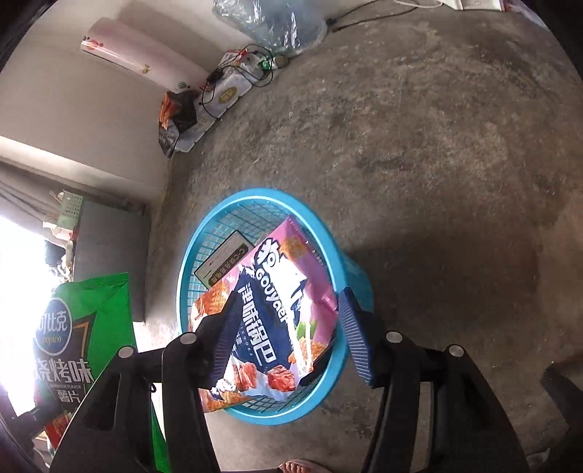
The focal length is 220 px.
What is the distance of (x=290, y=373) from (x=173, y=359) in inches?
4.40

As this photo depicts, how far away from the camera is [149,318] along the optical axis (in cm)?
87.0

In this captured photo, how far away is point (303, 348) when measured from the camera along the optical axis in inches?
5.73

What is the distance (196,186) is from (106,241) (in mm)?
581

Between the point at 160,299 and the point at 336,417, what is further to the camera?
the point at 160,299

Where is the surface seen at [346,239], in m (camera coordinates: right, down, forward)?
(0.100, -0.001, 0.384)

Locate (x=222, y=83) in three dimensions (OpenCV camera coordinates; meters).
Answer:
(-0.257, -0.608, 0.685)

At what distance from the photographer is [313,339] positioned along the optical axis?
5.61 inches

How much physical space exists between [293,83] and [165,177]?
0.81m

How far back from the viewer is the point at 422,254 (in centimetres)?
30.0

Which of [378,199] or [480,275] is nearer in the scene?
[480,275]

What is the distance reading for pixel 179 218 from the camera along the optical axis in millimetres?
814

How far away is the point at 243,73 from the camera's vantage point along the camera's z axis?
657 millimetres

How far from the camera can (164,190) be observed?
1.01m

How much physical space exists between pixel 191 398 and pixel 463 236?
365mm

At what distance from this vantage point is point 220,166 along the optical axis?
0.69m

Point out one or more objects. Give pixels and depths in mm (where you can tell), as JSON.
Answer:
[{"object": "blue basket", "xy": [330, 255], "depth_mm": 154}, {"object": "dark-edged package", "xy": [226, 262]}, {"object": "chip bag", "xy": [77, 328]}, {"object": "pink snack bag", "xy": [270, 320], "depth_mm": 170}]
